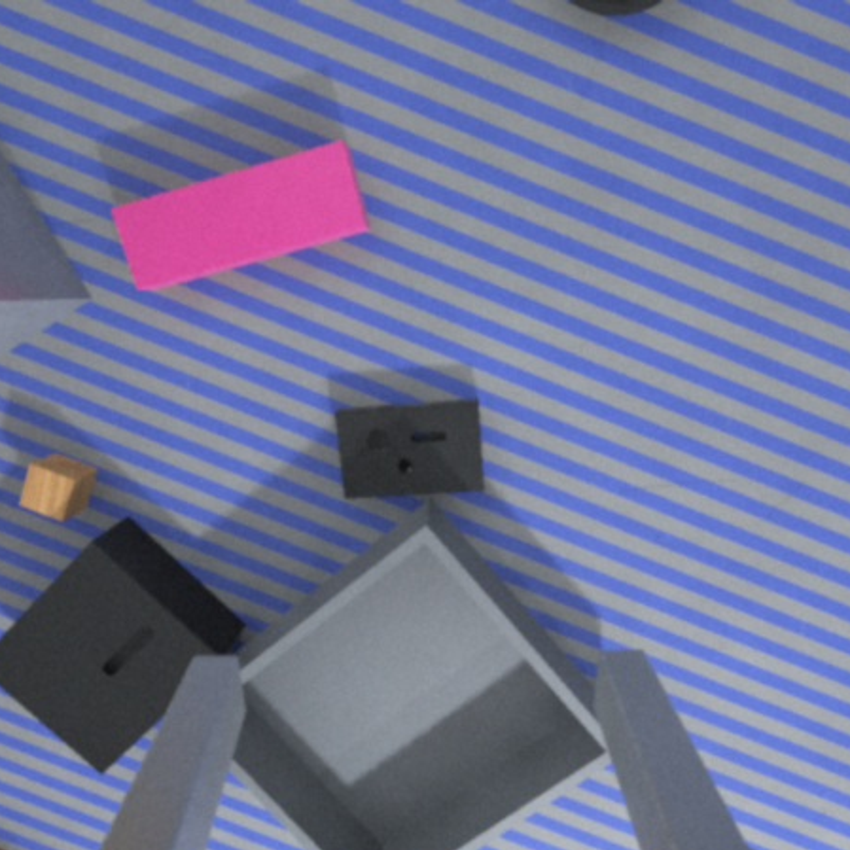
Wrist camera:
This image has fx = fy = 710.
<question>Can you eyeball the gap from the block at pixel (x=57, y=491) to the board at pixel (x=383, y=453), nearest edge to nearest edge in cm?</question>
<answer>Approximately 13 cm.</answer>
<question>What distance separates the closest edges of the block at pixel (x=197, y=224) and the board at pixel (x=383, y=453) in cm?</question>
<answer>Approximately 8 cm.</answer>
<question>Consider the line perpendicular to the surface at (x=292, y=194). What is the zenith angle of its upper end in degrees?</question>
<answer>Approximately 0°.</answer>
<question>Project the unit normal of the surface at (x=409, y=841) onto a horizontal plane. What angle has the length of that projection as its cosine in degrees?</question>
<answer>Approximately 1°.</answer>
